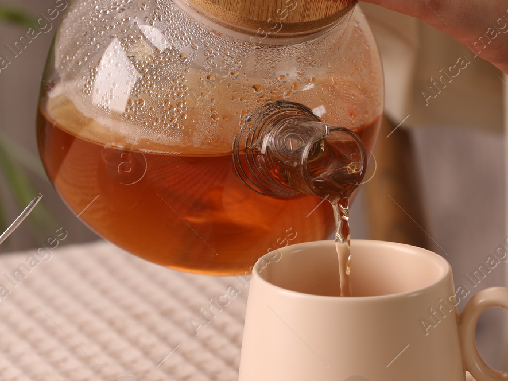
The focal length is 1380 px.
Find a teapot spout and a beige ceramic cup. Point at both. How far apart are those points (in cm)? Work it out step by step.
Teapot spout: pixel (297, 153), depth ≈ 54.0 cm
Beige ceramic cup: pixel (364, 356), depth ≈ 52.2 cm
Gap across the image ≈ 8.2 cm
Depth gap = 54.0 - 52.2 = 1.8 cm
Distance = √(gap across the image² + depth gap²) = √(8.2² + 1.8²) = 8.4 cm
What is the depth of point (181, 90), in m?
0.576
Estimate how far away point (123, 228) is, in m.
0.617
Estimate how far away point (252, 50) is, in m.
0.572
